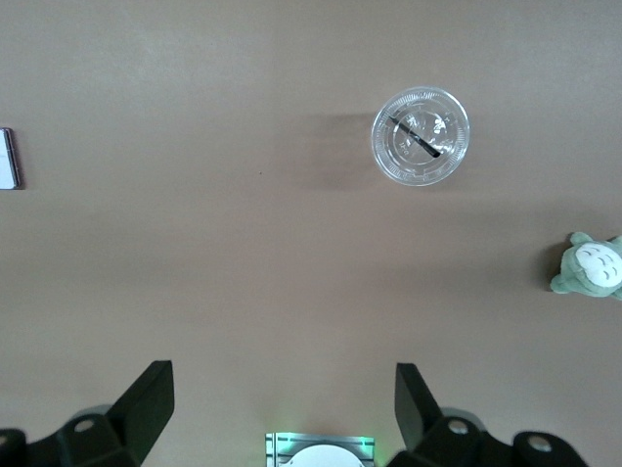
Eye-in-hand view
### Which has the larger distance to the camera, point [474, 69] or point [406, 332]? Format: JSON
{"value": "point [406, 332]"}

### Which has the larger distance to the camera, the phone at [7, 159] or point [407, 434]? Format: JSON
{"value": "phone at [7, 159]"}

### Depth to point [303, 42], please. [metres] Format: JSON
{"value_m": 0.487}

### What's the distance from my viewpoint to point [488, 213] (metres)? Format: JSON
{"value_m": 0.542}

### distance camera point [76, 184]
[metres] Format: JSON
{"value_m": 0.558}

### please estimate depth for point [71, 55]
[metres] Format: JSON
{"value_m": 0.505}

